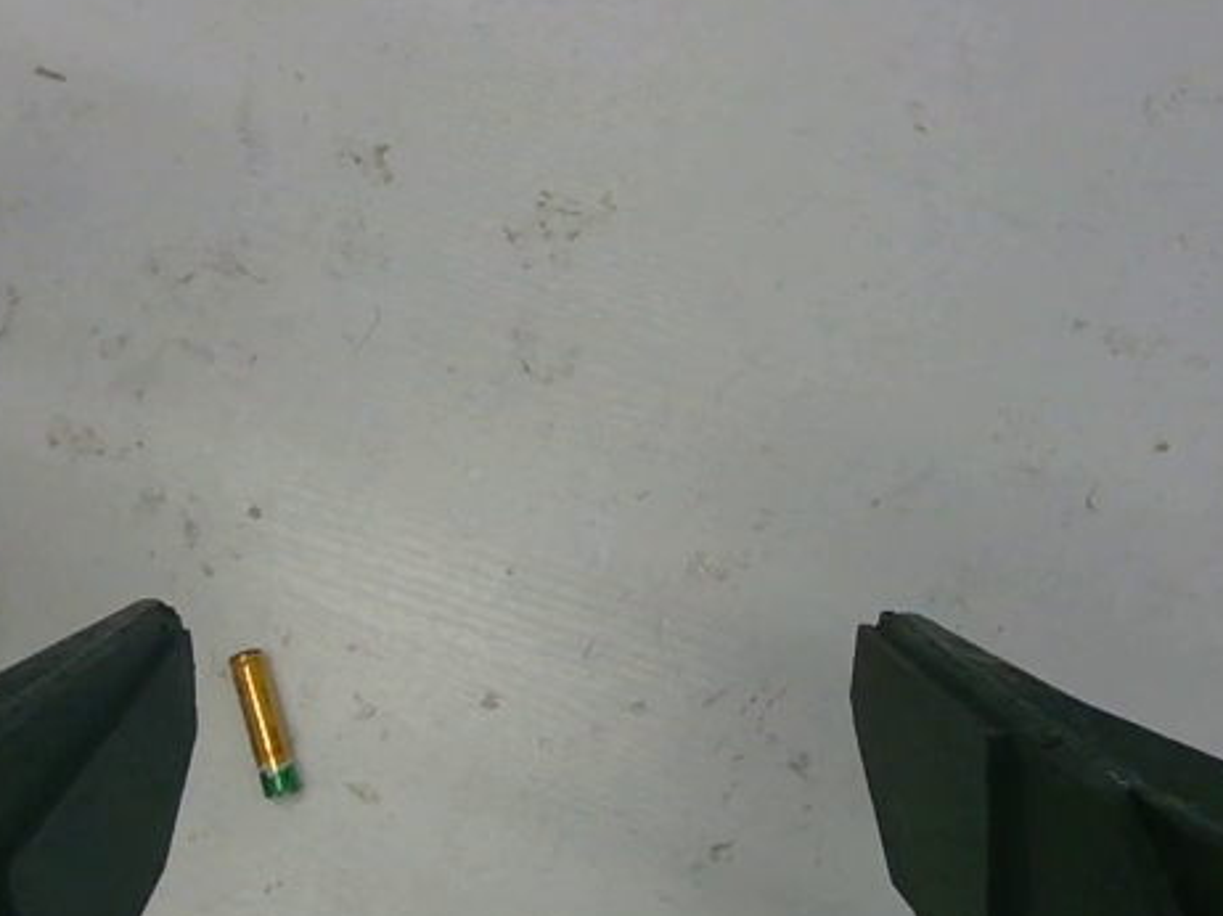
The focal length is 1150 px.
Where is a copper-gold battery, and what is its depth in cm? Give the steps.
Pixel: (252, 671)
Edge pixels: (247, 653), (283, 794)
Apparent size = sqrt((283 - 247)^2 + (794 - 653)^2) = 146 px
Physical size ≈ 4.2 cm
Distance from the camera = focal length * physical size / apparent size = 1150 * 4.2 / 146 = 33.1 cm
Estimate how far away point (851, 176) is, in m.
0.385
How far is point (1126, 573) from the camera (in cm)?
34.2
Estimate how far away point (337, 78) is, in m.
0.403
